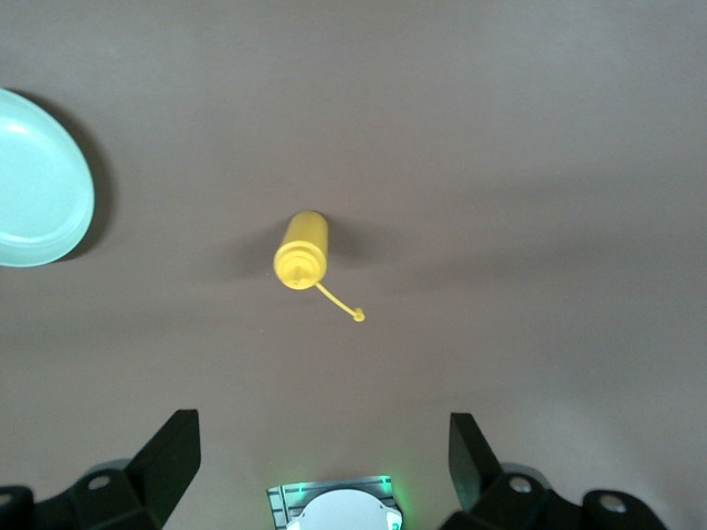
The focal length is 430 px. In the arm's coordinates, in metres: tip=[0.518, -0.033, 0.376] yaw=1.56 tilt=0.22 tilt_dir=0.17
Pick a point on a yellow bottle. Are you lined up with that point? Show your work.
Yellow bottle: at (301, 256)
Going straight down, the gripper lands at: (330, 215)
Error right in the picture ≈ -0.026 m
Error up in the picture ≈ -0.004 m
Picture right, in the arm's axes = (cos(yaw), sin(yaw)) = (cos(1.56), sin(1.56)) = (0.011, 1.000)
Picture up, in the arm's axes = (-sin(yaw), cos(yaw)) = (-1.000, 0.011)
Move = error right × picture right + error up × picture up = -0.026 × (0.011, 1.000) + (-0.004) × (-1.000, 0.011) = (0.004, -0.026) m
Goal = tip + move = (0.518, -0.033) + (0.004, -0.026) = (0.522, -0.059) m
Distance to move = √(0.004² + (-0.026)²) = 0.026 m
Lined up (within 0.02 m)? 0.026 ≥ 0.02, so no
